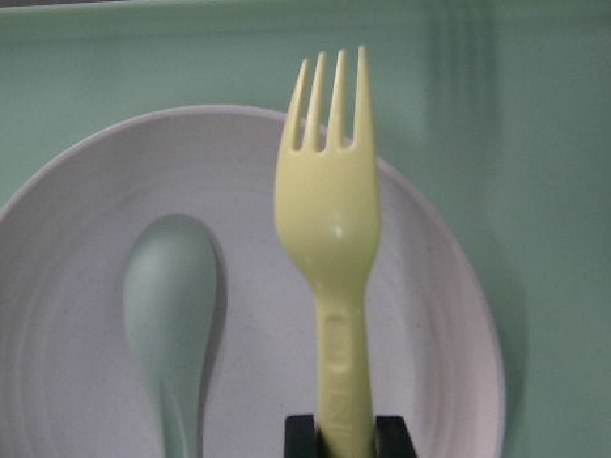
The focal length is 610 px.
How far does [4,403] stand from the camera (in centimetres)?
22.6

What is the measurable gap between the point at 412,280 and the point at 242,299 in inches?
2.48

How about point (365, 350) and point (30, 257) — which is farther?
point (30, 257)

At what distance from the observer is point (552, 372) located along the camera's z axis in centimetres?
21.9

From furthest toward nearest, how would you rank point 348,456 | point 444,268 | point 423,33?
point 423,33
point 444,268
point 348,456

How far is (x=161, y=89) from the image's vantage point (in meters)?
0.238

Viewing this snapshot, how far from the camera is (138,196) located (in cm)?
22.5

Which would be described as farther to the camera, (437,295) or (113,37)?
(113,37)

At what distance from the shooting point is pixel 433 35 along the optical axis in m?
0.228

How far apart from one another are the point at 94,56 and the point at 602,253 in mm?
207

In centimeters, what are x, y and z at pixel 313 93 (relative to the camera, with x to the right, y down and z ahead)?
(0.2, -4.3, 19.4)

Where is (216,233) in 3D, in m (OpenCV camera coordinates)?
(-0.033, 0.002, 0.227)

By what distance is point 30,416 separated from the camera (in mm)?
229

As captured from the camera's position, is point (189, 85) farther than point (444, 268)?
Yes

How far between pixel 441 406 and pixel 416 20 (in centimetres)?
14.2

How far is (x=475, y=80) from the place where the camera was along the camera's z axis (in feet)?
0.743

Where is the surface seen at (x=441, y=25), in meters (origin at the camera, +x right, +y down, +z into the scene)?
(0.051, -0.076, 0.228)

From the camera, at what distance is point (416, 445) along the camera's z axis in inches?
8.51

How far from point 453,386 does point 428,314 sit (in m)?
0.026

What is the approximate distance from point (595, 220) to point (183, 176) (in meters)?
0.151

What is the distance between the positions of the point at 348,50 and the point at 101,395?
16.2 cm

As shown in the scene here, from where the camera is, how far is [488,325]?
8.02 inches

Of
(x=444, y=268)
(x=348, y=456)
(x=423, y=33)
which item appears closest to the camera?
(x=348, y=456)
